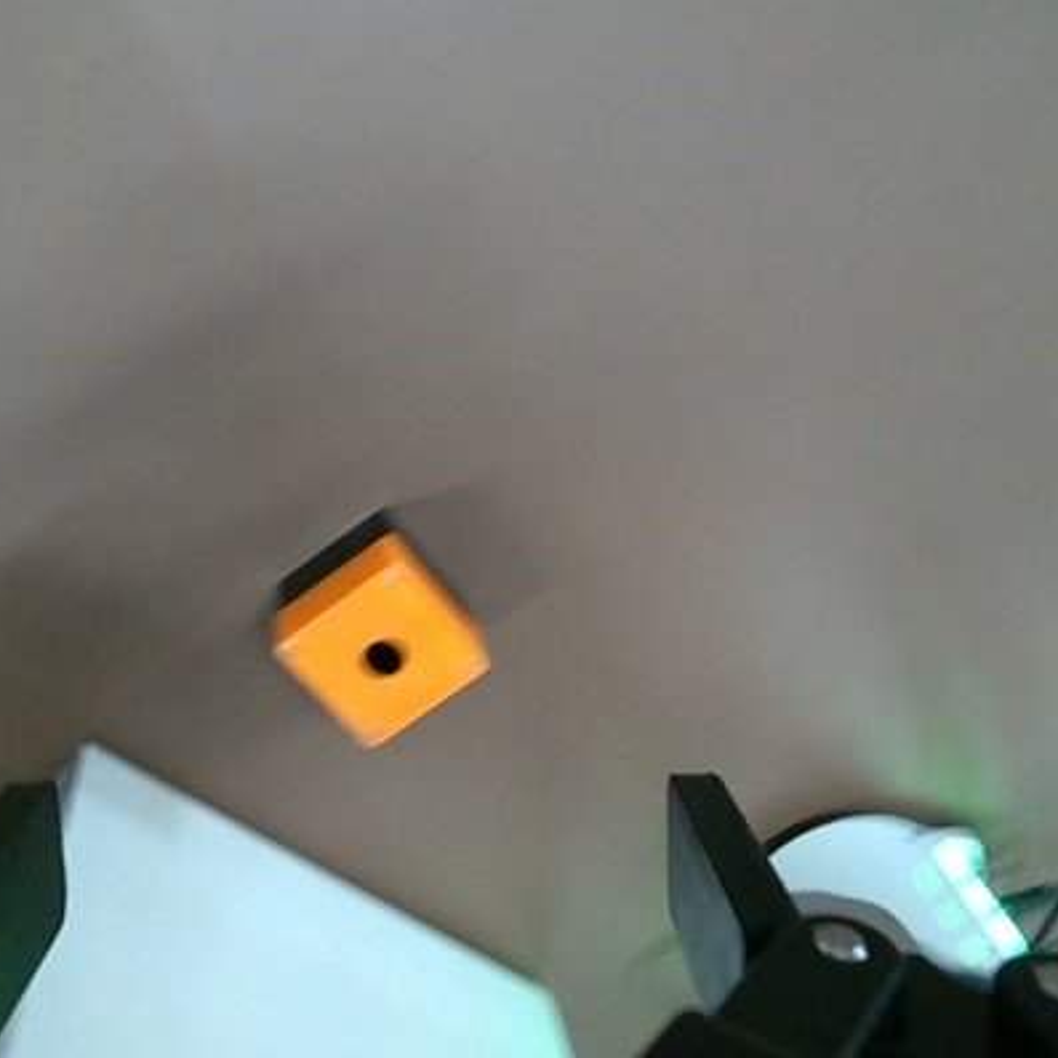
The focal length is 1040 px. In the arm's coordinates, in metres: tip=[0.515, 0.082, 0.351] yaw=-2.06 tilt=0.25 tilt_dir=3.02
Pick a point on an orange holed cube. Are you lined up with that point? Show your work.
Orange holed cube: pixel (369, 632)
Going straight down, the gripper lands at: (333, 297)
Offset right in the image: about 0.010 m
Offset up in the image: about -0.150 m
Image right, in the arm's axes = (cos(yaw), sin(yaw)) = (cos(-2.06), sin(-2.06)) = (-0.470, -0.883)
Image up, in the arm's axes = (-sin(yaw), cos(yaw)) = (0.883, -0.470)
Move = offset right * image right + offset up * image up = 0.010 * (-0.470, -0.883) + (-0.150) * (0.883, -0.470) = (-0.137, 0.062) m
New position = tip + move = (0.515, 0.082) + (-0.137, 0.062) = (0.378, 0.144) m
Length of the move = sqrt((-0.137)^2 + 0.062^2) = 0.150 m
Lined up (within 0.02 m)? 0.150 >= 0.02, so no
